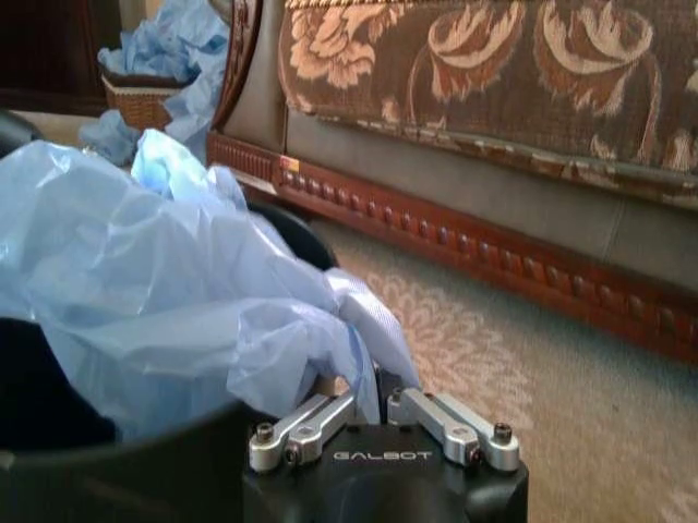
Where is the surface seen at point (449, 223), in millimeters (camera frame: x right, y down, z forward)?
(182, -61, 667)

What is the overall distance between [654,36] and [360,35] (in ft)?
1.324

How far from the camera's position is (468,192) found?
644 millimetres

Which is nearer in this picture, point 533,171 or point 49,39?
point 533,171

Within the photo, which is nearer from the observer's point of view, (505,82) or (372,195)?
(505,82)

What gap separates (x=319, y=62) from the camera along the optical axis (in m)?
0.649

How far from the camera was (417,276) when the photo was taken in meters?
0.811

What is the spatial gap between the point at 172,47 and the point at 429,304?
1186 millimetres

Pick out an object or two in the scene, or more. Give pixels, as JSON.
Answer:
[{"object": "crumpled garbage bag", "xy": [165, 294]}]

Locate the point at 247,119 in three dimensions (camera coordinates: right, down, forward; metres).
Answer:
(-0.261, -0.274, 0.873)

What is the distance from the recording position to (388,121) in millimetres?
609

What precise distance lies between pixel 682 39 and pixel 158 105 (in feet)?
4.625

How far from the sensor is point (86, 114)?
169.0 cm

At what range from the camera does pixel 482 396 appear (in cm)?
54.5

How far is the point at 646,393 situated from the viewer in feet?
1.911

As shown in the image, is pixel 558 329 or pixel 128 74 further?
pixel 128 74

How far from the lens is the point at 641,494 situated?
0.440m

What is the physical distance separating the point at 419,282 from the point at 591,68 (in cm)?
43.0
